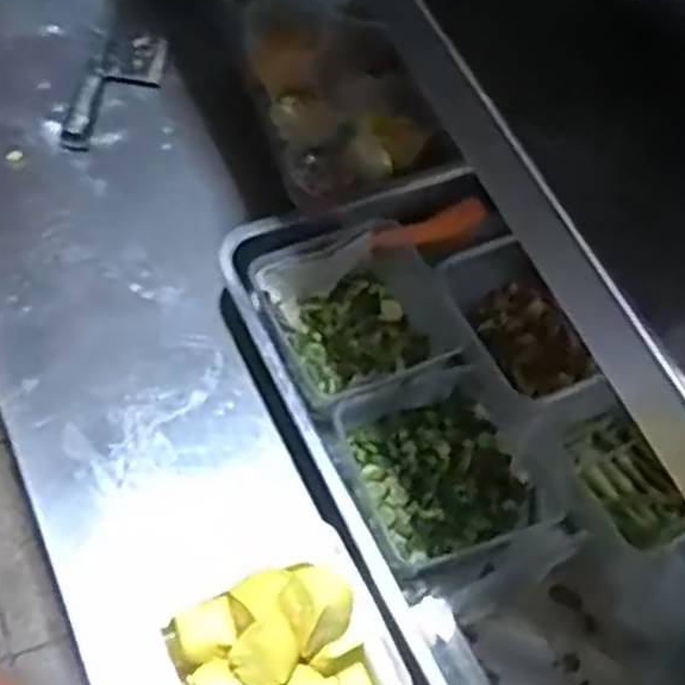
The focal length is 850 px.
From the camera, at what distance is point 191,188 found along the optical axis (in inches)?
35.62

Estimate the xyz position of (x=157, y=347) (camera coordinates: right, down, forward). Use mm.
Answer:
(-175, 6, 800)

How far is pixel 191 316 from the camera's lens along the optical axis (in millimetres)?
825

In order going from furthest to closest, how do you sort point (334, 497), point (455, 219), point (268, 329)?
point (455, 219), point (268, 329), point (334, 497)

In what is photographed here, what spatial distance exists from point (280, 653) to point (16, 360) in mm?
380

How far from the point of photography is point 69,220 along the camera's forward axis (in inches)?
34.15

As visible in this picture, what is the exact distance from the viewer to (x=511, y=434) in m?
0.77

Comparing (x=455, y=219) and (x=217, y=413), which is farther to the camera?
(x=455, y=219)

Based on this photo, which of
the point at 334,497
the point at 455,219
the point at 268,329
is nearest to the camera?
the point at 334,497

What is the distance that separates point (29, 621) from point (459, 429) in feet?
3.13

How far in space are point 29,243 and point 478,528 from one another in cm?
51.3

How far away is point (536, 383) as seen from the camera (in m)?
0.80

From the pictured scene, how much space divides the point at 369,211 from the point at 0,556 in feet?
3.25

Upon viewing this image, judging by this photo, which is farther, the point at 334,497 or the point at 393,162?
the point at 393,162

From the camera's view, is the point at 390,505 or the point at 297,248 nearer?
the point at 390,505

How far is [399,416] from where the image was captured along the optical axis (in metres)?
0.76

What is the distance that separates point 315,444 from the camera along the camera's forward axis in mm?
701

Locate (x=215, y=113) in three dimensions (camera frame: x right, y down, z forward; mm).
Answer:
(-142, -250, 972)

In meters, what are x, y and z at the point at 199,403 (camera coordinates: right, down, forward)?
(-0.132, 0.057, 0.774)

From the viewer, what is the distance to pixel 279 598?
2.093 ft

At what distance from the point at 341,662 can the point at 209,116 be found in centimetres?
61.7

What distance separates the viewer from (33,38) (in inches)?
38.90

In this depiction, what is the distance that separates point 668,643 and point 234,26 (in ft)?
2.66
